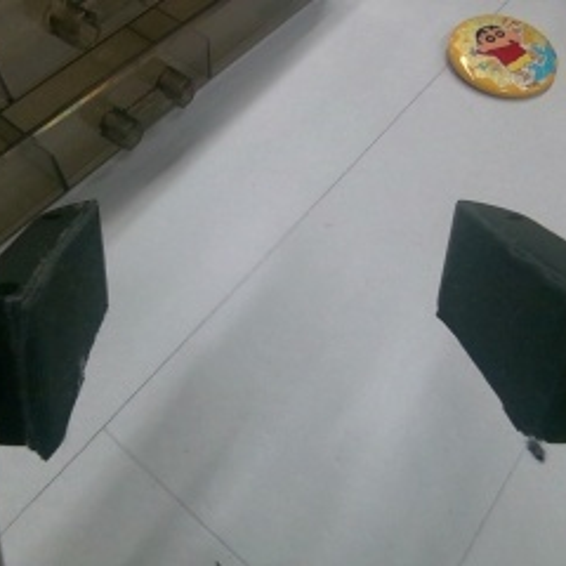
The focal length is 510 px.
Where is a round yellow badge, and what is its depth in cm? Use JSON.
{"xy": [501, 53], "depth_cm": 20.0}
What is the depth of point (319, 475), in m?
0.135
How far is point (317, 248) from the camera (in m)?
0.167
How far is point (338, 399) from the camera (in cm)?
14.4
